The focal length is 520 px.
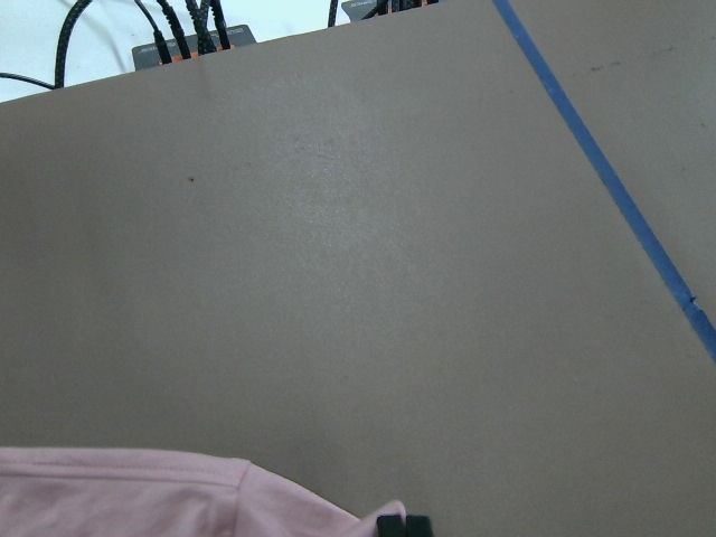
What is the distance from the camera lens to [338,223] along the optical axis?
0.861ft

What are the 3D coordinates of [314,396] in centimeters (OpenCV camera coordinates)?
(-2.0, 5.7, 22.7)

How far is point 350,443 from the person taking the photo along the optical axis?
0.723 feet

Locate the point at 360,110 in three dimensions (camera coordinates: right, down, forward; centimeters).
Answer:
(0.1, -8.9, 29.2)

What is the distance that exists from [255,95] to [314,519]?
0.716ft

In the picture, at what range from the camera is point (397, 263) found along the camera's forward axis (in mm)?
256

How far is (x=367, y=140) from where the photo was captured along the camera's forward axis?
28.4cm

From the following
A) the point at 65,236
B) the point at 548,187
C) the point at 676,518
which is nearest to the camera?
the point at 676,518

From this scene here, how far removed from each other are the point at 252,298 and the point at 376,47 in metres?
0.174

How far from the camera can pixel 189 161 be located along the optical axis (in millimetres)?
270

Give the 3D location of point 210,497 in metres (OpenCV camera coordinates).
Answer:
(-0.059, 0.091, 0.204)

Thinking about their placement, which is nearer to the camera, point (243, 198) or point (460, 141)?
point (243, 198)

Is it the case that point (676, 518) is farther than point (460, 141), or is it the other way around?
point (460, 141)

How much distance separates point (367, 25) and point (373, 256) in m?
0.157

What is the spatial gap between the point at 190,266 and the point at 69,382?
0.071 m

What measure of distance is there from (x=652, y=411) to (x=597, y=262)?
0.247 feet

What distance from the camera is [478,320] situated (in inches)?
9.76

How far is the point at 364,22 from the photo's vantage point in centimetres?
32.0

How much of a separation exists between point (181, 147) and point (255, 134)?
3.9 cm

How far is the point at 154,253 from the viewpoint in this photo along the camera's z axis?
24.8 centimetres

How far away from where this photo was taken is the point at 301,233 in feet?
0.849

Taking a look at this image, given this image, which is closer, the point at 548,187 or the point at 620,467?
the point at 620,467

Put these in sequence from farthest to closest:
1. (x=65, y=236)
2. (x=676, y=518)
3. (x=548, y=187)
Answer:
(x=548, y=187), (x=65, y=236), (x=676, y=518)
